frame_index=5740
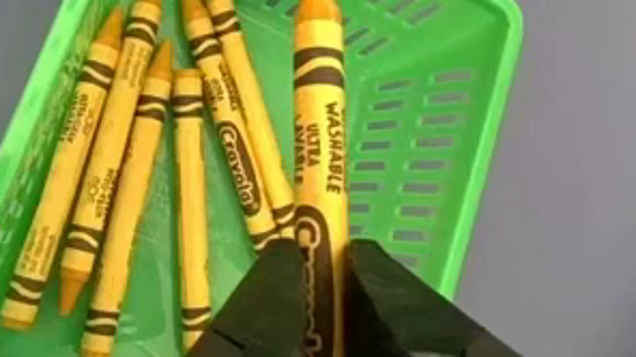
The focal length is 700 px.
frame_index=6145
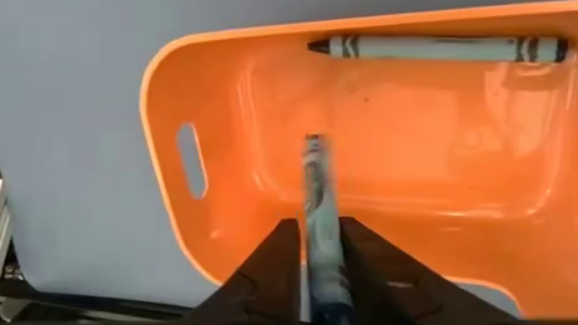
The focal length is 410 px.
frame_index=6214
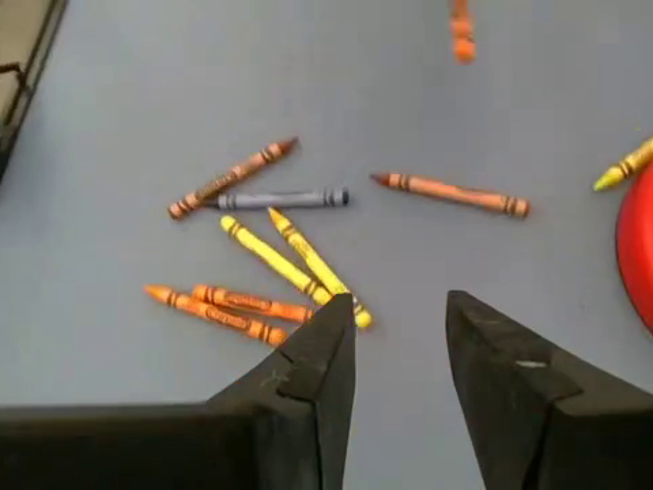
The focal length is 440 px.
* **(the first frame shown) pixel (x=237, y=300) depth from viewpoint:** 8 centimeters
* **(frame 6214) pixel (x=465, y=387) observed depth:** 9 centimeters
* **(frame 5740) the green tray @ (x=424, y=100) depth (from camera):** 21 centimeters
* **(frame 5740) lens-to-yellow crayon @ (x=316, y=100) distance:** 11 centimeters
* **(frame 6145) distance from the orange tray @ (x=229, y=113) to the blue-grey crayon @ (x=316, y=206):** 9 centimeters
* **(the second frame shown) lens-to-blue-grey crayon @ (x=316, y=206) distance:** 10 centimeters
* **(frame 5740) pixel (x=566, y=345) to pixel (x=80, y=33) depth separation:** 12 centimeters
